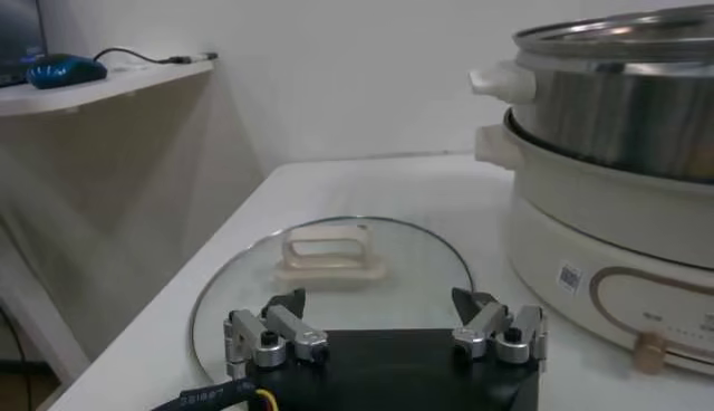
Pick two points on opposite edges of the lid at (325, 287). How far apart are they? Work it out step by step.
Physical size ≈ 28.6 cm
Opposite edges: (191, 319), (459, 256)
Size in pixels = √((459 - 191)² + (319 - 256)²) = 275 px
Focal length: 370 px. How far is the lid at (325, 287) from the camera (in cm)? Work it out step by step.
Depth = focal length × physical size / size in pixels = 370 × 28.6 / 275 = 38.5 cm
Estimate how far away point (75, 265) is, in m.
0.977
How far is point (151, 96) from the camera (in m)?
0.721
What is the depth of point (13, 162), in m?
0.846
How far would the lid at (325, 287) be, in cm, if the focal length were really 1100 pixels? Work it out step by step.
Depth = focal length × physical size / size in pixels = 1100 × 28.6 / 275 = 114.4 cm
